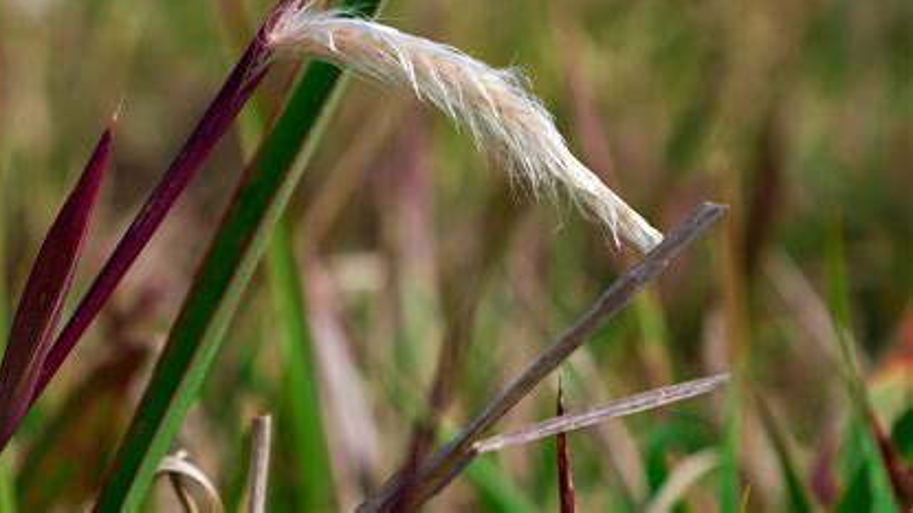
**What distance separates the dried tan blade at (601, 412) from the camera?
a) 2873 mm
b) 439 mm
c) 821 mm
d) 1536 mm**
b

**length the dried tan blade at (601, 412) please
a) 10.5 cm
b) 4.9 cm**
b

